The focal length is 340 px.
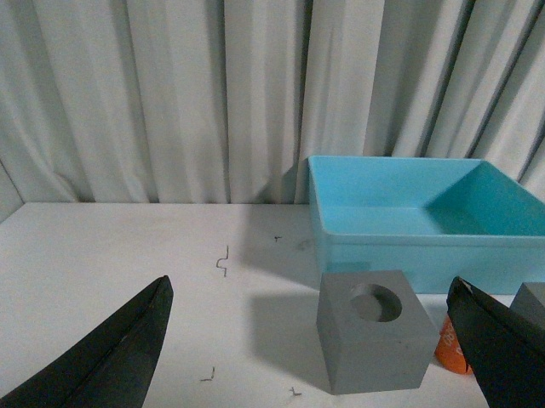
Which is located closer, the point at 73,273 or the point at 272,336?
the point at 272,336

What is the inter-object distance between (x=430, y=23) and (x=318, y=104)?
0.625 feet

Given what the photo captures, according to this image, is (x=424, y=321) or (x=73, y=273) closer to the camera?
(x=424, y=321)

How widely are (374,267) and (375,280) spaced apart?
6.5cm

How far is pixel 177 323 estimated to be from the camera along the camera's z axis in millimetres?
408

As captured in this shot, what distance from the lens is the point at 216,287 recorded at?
460 mm

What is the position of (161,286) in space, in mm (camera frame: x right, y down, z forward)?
(-30, 21, 92)

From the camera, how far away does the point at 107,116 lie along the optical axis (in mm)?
541

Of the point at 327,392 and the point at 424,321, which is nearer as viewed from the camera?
the point at 424,321

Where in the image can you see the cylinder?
(451, 348)

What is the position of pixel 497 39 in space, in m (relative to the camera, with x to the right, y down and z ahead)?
(0.322, -0.242, 0.481)

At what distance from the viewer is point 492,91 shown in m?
0.53

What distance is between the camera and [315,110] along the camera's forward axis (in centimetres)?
53.5

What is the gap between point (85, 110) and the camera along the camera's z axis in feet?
1.76

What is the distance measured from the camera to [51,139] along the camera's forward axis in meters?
0.58

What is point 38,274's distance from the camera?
0.48 m

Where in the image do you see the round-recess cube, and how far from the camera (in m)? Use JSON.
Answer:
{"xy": [374, 341], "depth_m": 0.290}

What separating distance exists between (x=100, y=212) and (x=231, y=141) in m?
0.28
